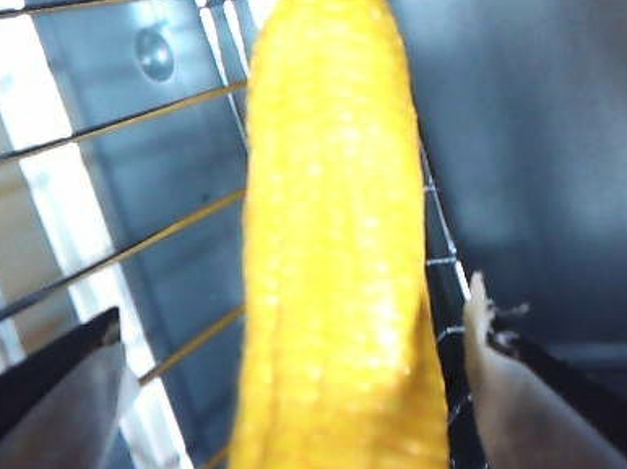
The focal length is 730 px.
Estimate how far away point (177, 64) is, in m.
0.250
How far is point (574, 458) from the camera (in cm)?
9.4
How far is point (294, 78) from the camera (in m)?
0.154
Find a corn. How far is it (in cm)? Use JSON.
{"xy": [338, 286], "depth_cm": 13.8}
